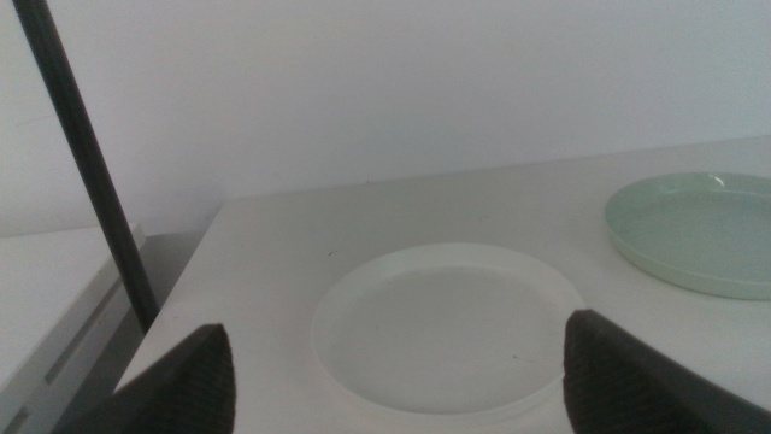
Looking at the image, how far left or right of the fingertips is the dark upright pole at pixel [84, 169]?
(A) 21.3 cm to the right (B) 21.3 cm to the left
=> B
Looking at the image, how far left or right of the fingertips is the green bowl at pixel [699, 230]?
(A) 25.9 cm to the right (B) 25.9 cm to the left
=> A
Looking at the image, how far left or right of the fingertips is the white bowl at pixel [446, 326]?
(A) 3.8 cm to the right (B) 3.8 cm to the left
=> A
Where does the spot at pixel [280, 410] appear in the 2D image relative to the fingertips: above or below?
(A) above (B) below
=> B
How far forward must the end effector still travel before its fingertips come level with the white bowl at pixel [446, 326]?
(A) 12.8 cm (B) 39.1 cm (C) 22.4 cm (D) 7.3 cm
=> C
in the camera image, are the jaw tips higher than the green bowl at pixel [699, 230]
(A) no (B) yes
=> A
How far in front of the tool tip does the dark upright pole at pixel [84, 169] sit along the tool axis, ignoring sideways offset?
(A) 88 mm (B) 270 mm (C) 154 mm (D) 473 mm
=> B
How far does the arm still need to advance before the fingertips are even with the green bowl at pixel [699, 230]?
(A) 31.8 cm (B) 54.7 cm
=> A
